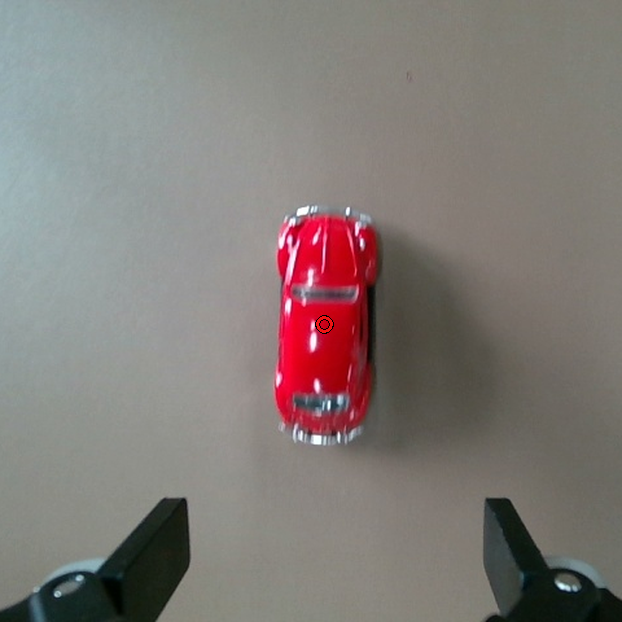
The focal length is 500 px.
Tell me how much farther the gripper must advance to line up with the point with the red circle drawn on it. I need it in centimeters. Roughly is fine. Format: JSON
{"result_cm": 5}
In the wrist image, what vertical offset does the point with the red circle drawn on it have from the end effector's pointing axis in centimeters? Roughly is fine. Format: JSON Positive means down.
{"down_cm": -5}
